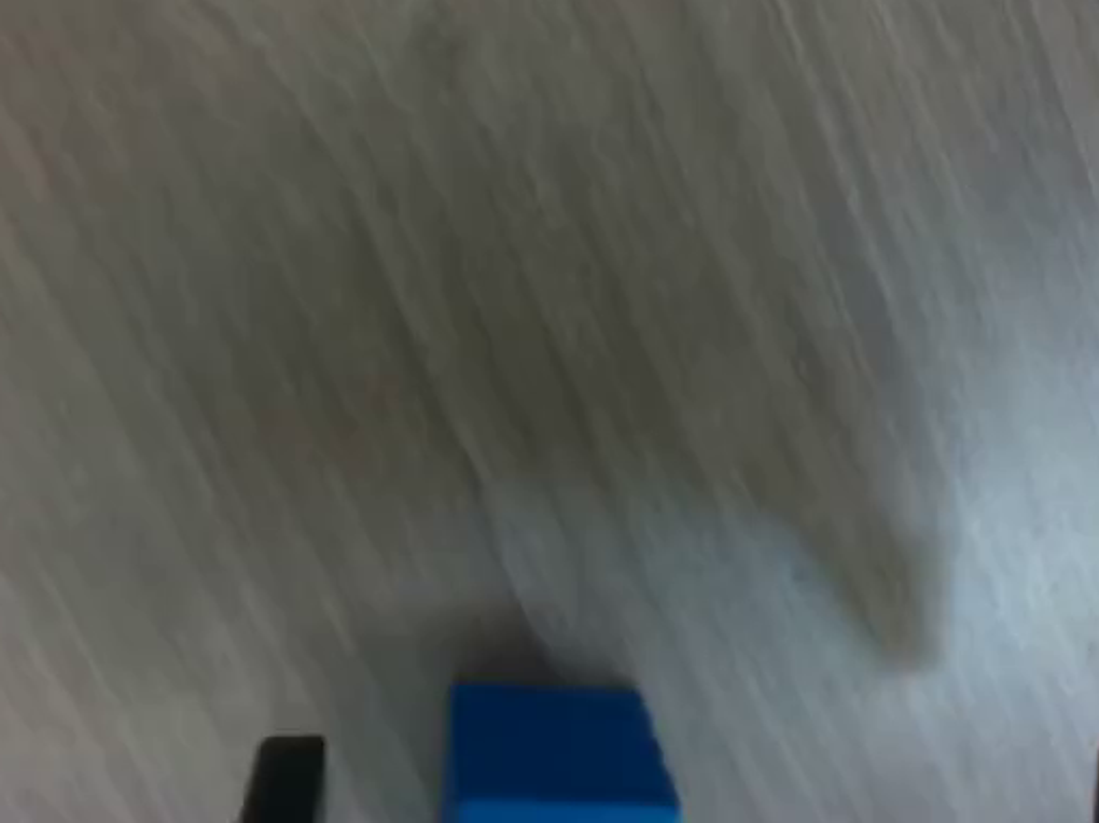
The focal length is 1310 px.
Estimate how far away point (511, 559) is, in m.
0.169
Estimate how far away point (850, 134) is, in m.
0.158
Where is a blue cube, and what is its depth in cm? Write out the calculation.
Pixel: (535, 752)
Endpoints: (449, 752), (660, 752)
Size in pixels = 660 - 449 = 211 px
True size ≈ 2.5 cm
Depth = focal length * true size / size in pixels = 1310 * 2.5 / 211 = 15.5 cm
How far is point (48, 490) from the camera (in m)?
0.165
